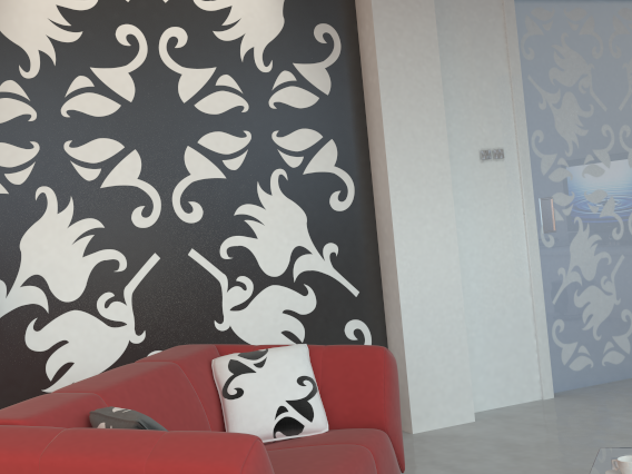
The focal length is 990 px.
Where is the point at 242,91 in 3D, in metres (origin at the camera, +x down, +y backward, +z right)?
(-0.78, -5.30, -0.40)

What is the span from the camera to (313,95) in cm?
546

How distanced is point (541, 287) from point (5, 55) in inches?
132

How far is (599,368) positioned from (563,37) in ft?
6.98

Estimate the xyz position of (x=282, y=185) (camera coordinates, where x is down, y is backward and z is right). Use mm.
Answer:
(-283, -5380, -185)

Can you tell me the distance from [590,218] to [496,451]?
2019 millimetres

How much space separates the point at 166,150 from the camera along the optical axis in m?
5.13

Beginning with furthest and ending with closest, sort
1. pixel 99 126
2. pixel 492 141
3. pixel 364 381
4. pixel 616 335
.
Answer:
pixel 616 335 → pixel 492 141 → pixel 99 126 → pixel 364 381

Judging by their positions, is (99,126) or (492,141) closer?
(99,126)

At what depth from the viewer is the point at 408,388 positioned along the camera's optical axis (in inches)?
214

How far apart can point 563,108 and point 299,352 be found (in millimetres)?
3037

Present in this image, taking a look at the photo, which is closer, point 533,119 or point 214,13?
point 214,13

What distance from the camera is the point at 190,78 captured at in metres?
5.19

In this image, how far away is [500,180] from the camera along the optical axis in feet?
19.5

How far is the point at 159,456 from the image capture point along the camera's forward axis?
2.56 meters

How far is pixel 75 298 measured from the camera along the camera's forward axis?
4.94 metres

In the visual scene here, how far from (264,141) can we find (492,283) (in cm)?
164

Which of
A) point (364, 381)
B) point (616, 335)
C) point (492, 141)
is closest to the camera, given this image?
point (364, 381)

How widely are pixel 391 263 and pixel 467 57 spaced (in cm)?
137

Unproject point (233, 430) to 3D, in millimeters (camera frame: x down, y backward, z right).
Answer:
(731, -3805, -314)

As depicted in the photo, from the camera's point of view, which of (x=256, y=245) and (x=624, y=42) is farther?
(x=624, y=42)

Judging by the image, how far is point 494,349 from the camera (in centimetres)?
589

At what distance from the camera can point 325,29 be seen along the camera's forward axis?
549cm
